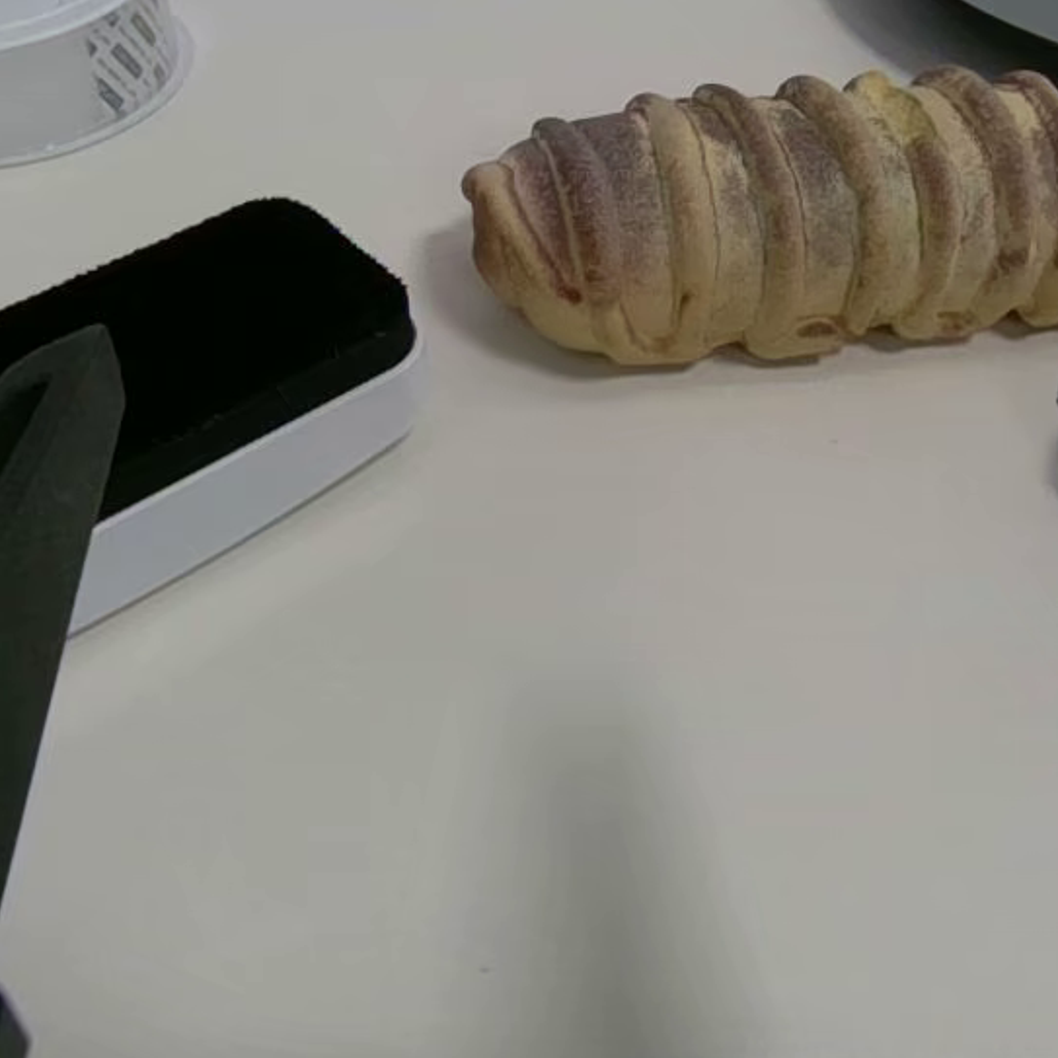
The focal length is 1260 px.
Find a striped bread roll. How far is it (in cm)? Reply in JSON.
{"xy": [706, 223], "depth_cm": 24.5}
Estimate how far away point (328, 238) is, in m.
0.25
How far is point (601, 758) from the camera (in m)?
0.20
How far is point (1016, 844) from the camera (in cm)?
18.9
